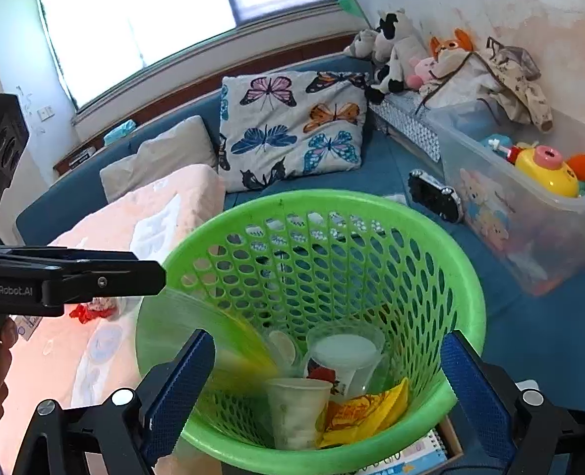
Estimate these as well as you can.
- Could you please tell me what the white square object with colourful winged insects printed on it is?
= It is a pillow with a butterfly pattern.
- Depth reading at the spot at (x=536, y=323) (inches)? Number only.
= 15.5
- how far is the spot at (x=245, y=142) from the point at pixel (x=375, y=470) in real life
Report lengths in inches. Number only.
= 43.3
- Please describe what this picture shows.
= A black gripper is positioned around a round green perforated basket containing plastic cups and a yellow wrapper, in a room with a blue couch, pillows, stuffed animals and a bin of toys.
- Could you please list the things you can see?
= I can see a green basket holding cups and a yellow wrapper, a butterfly-print pillow, a plain pale pillow, stuffed toys, a clear plastic bin of toys, and black gripper parts.
